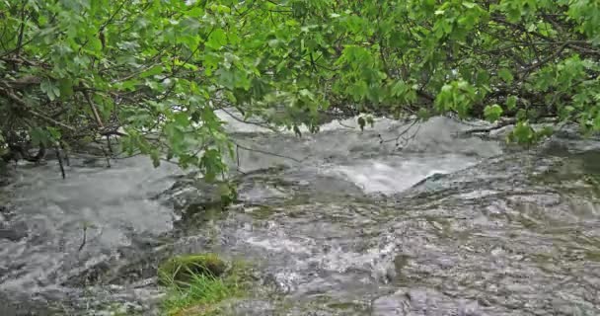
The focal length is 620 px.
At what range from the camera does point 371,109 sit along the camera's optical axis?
936 cm

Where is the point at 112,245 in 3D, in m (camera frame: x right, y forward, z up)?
(-1.52, 5.05, -0.71)

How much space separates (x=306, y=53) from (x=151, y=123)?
1.70 m

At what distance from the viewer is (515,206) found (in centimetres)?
538

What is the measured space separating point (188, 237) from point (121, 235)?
59 cm

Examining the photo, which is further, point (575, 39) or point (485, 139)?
point (485, 139)

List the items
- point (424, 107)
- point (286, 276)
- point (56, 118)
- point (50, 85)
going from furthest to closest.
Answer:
point (424, 107) → point (56, 118) → point (286, 276) → point (50, 85)

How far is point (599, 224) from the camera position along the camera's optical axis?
190 inches

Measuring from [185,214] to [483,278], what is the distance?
9.90 ft

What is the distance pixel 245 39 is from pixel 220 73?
1949mm

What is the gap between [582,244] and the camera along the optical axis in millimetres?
4371

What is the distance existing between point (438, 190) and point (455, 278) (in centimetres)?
249

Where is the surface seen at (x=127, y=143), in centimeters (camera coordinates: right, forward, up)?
(-98, 354, 8)

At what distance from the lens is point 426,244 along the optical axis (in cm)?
455

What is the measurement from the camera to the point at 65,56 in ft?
10.2

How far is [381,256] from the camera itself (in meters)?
4.39

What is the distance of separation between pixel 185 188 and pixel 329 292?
10.8ft

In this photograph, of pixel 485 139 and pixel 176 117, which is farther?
pixel 485 139

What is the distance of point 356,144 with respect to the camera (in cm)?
899

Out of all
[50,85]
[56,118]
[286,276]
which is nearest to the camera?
[50,85]

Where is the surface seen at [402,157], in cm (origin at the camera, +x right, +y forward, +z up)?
(134, 816, 1)

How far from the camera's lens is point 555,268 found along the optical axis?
3957mm

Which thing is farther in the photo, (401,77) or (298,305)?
(401,77)
